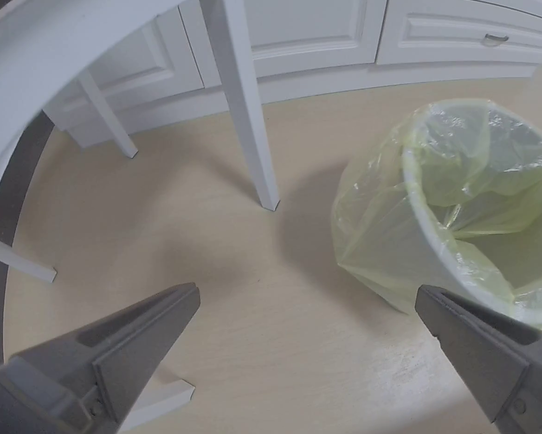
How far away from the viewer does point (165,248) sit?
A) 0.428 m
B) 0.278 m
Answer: A
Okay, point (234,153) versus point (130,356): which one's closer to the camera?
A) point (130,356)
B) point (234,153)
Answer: A
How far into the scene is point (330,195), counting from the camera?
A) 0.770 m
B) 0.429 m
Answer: B
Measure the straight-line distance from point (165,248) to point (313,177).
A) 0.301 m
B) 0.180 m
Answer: A
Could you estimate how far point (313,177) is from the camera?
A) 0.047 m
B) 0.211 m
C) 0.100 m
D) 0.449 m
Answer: D
